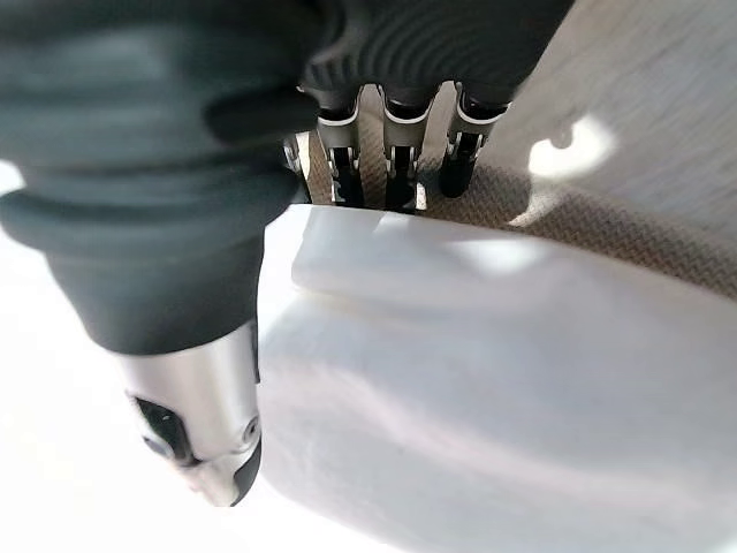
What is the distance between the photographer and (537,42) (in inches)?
3.09

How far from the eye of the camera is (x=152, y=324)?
60 millimetres

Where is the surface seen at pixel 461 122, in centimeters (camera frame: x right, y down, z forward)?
(3.7, -6.3, 13.8)

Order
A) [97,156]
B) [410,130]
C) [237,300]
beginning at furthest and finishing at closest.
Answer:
[410,130] → [237,300] → [97,156]

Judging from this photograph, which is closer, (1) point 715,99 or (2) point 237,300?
(2) point 237,300

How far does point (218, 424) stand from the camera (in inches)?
2.97

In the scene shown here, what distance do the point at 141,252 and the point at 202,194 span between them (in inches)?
0.50

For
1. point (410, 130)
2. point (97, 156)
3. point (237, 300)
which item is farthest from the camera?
point (410, 130)

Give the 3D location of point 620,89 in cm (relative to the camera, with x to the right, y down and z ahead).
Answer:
(10.8, -8.2, 14.8)

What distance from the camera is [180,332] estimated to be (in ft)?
0.205

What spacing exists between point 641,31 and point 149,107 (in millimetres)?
183

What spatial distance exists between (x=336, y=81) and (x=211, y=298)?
5.6cm

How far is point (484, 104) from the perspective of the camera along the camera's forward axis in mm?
110

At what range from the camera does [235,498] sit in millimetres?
88

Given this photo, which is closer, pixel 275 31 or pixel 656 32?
pixel 275 31

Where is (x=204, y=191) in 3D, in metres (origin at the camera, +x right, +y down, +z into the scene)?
(-0.024, -0.014, 0.052)

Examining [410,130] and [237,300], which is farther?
[410,130]

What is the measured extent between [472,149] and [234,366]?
0.125 meters

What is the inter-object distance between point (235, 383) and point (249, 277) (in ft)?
0.079

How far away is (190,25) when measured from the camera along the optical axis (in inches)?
1.58

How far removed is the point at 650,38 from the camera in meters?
0.137

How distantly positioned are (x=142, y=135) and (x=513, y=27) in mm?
73

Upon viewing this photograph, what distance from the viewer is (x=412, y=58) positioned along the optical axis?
0.240 feet
